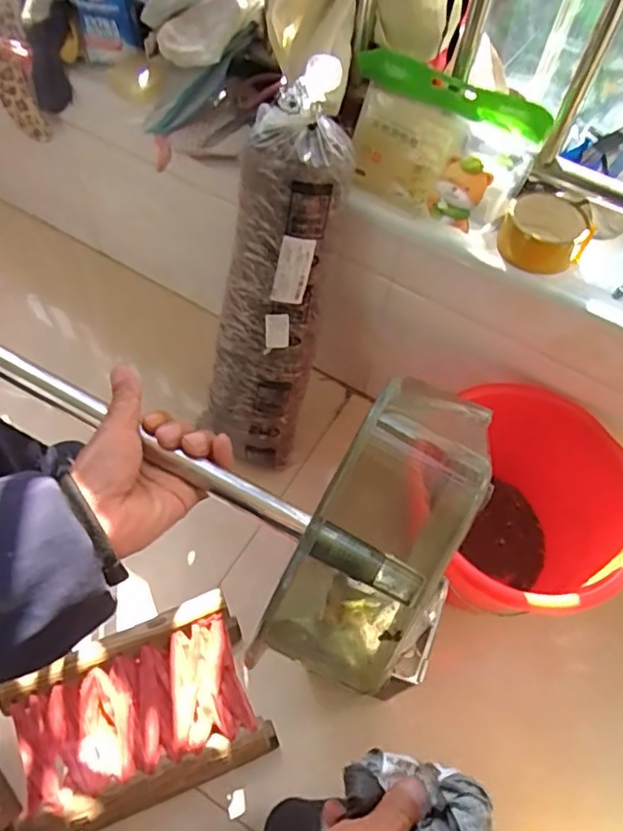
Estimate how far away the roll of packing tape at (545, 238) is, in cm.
69.8
